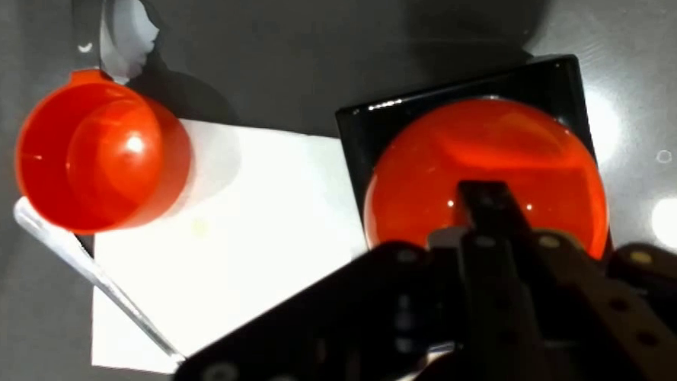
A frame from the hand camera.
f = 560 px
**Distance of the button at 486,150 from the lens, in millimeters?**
Maybe 186 mm.

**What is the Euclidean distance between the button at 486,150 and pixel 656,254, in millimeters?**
Close to 78 mm.

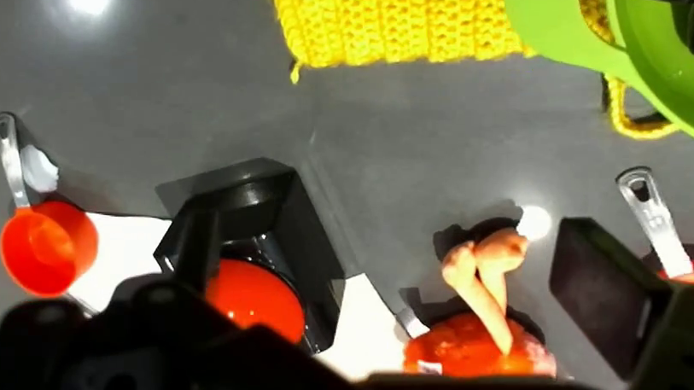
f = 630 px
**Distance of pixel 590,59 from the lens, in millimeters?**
Maybe 284 mm.

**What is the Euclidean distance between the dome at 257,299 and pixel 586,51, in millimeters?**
Close to 228 mm.

